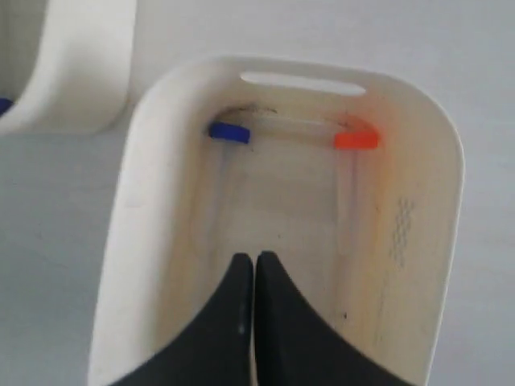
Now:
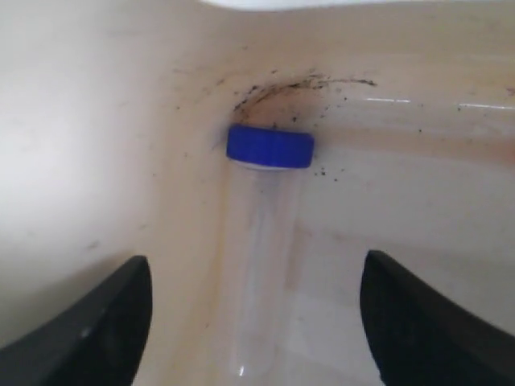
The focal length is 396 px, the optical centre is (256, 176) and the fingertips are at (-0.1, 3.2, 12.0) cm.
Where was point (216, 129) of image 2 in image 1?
[205, 124]
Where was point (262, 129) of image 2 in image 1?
[227, 124]
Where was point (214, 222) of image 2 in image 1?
[201, 167]
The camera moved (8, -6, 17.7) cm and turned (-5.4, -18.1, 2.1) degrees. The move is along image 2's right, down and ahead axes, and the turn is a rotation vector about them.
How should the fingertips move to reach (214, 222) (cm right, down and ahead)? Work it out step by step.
Match in image 1: (201, 167)
Lens distortion: small
Corrected for the turn = (201, 167) rotated by (5.4, 18.1, -2.1) degrees = (326, 129)
Shift in x = 326 - 214 = 112 px
Pixels from centre = 326 - 256 = 70 px
Depth = (focal length * move right - pixels from centre * move ahead) / shift = (396 * 8 - 70 * 17.7) / 112 = (3168 - 1239) / 112 = 1929 / 112 = 17.2 cm
Right of the camera = (x - centre x) * depth / focal length = (214 - 256) * 17.2 / 396 = -1.8 cm
Down from the camera = (y - centre y) * depth / focal length = (222 - 176) * 17.2 / 396 = 2.0 cm
From the fingertips = (right, down, depth) - fingertips = (-1.8, 2.0, 17.2) - (-0.1, 3.2, 12.0) = (-1.7, -1.2, 5.2) cm
Would closing now pinch that exact spot? no
